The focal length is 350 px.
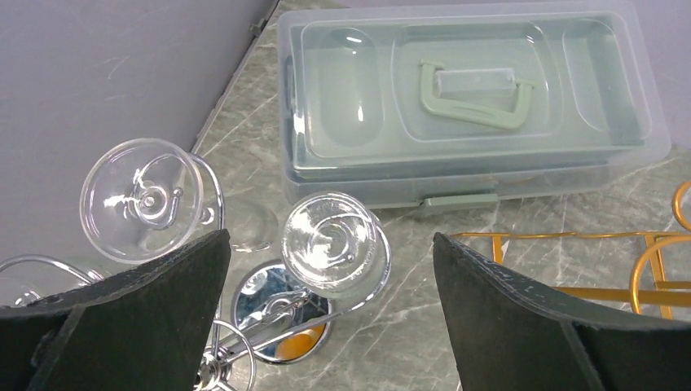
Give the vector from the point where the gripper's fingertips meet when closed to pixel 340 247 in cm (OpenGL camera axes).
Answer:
(0.4, -1.1, -5.0)

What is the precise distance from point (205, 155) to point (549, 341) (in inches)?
21.96

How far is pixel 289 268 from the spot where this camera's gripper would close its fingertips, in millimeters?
58

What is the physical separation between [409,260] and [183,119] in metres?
0.403

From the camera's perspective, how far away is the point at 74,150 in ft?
1.203

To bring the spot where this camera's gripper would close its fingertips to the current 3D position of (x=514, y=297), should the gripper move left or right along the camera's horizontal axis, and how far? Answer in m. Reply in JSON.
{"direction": "right", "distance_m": 0.045}

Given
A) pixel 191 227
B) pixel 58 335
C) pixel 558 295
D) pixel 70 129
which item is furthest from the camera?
pixel 70 129

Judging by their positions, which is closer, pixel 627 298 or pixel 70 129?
pixel 627 298

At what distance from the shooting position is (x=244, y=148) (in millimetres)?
556

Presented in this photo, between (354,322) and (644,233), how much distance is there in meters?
0.443

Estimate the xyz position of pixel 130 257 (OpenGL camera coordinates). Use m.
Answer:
(-0.113, -0.032, -0.185)

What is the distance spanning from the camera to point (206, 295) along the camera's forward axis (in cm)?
12.6

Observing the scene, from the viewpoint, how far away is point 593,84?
1.200 ft

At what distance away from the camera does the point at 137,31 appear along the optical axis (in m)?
0.380

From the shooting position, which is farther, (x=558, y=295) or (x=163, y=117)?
(x=163, y=117)

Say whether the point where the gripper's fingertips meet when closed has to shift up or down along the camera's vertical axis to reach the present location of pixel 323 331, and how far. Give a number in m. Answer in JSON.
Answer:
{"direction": "down", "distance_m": 0.171}

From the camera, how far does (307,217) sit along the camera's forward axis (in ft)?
0.657

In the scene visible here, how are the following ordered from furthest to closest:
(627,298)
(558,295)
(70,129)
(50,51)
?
(70,129)
(50,51)
(627,298)
(558,295)

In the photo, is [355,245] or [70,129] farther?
[70,129]

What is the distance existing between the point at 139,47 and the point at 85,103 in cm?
8.9

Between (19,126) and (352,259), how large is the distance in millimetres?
322

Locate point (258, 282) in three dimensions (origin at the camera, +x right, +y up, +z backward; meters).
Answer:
(-0.122, -0.120, -0.499)

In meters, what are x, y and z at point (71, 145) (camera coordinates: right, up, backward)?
(-0.283, 0.054, -0.360)

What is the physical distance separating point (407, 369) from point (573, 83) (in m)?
0.418

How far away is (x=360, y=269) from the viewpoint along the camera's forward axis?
19.6 cm

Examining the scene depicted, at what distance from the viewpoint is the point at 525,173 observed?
380 millimetres

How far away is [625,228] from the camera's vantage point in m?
0.557
